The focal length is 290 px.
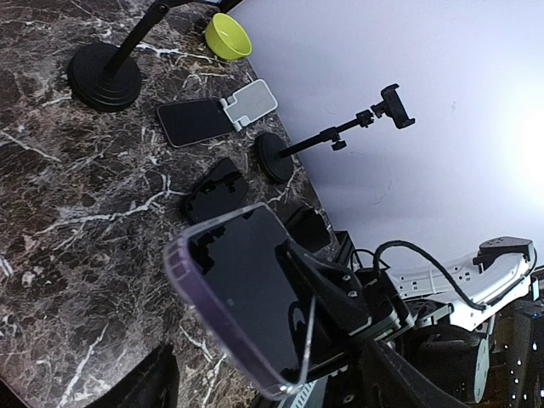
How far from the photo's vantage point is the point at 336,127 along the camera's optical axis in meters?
0.52

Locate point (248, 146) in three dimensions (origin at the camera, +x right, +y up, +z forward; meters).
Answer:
(-0.032, 0.112, 0.553)

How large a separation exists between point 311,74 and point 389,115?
0.30m

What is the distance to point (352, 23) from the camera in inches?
22.63

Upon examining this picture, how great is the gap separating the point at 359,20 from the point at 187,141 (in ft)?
1.62

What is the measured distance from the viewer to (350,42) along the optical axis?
598mm

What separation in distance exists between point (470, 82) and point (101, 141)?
0.72 m

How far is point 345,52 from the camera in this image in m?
0.61

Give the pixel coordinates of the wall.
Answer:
(518, 144)

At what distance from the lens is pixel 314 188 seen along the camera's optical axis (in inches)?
31.40

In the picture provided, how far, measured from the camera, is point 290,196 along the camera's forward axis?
2.041 feet

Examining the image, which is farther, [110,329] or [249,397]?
[249,397]

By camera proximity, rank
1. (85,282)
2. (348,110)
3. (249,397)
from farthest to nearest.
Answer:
(348,110), (249,397), (85,282)

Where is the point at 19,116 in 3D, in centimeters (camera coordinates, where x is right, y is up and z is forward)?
(-27.2, 9.9, 23.4)

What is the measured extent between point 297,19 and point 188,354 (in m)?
0.74

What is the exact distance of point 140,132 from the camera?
368mm

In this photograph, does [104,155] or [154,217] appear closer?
[104,155]

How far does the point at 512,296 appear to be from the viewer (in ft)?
0.94
